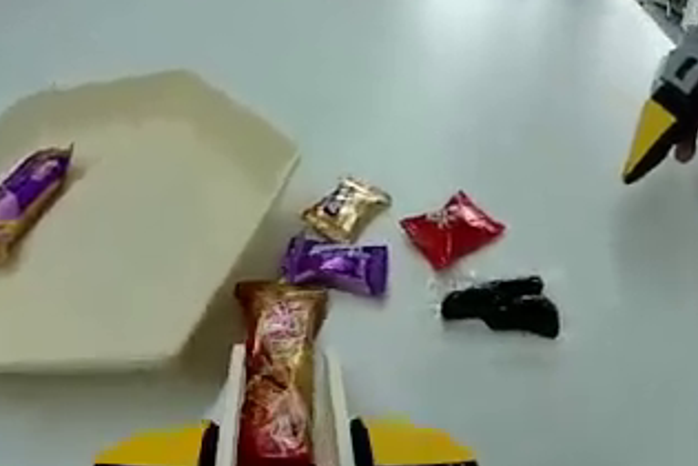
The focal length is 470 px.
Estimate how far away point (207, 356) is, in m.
0.170
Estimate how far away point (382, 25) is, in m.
0.403
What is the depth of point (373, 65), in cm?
33.9
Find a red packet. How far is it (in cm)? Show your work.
Location: (462, 227)
Opposite edges: (442, 207), (468, 254)
Size in the image = √((468 − 442)² + (254 − 207)²) = 54 px
Real size ≈ 2.5 cm
Depth = focal length × real size ÷ size in the image = 470 × 2.5 ÷ 54 = 21.8 cm
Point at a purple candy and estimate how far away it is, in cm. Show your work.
Location: (353, 269)
Opposite edges: (285, 258), (386, 273)
Size in the image = √((386 − 285)² + (273 − 258)²) = 102 px
Real size ≈ 4.3 cm
Depth = focal length × real size ÷ size in the image = 470 × 4.3 ÷ 102 = 19.8 cm
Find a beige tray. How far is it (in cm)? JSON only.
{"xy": [107, 287], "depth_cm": 18.9}
